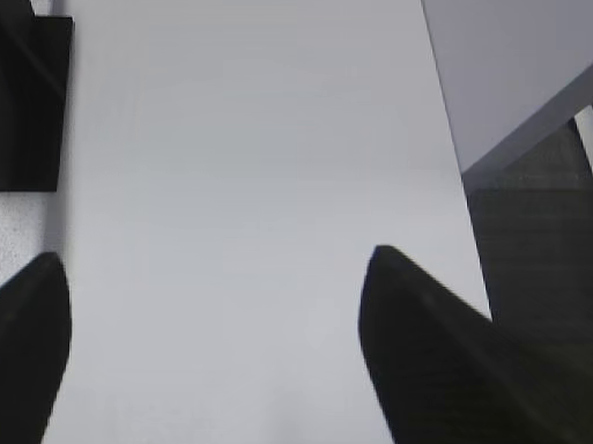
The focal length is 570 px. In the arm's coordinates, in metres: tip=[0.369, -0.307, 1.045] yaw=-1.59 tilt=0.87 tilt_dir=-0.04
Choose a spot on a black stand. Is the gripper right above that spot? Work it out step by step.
Black stand: pixel (4, 113)
Spot straight below the gripper: (203, 395)
Error right in the picture ≈ -0.133 m
Error up in the picture ≈ 0.171 m
Picture right, in the arm's axes = (cos(yaw), sin(yaw)) = (cos(-1.59), sin(-1.59)) = (-0.019, -1.000)
Picture up, in the arm's axes = (-sin(yaw), cos(yaw)) = (1.000, -0.019)
Move = error right × picture right + error up × picture up = -0.133 × (-0.019, -1.000) + 0.171 × (1.000, -0.019) = (0.174, 0.130) m
Target = tip + move = (0.369, -0.307) + (0.174, 0.130) = (0.543, -0.177) m
Distance to move = √(0.174² + 0.130²) = 0.217 m
Lined up (within 0.02 m)? 0.217 ≥ 0.02, so no
